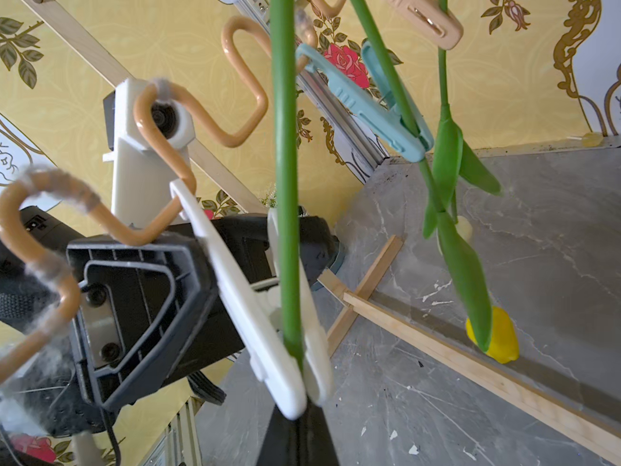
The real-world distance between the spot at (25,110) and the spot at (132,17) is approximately 25.7 cm.
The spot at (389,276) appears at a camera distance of 55.3 cm.
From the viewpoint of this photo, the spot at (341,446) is 41.4 cm away.
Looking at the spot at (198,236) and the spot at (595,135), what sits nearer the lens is the spot at (198,236).
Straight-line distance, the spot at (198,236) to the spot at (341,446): 41.1 cm.
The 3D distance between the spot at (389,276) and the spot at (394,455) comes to 25.2 cm.
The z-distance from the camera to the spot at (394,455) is 36.5 cm.
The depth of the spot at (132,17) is 60.6 cm.
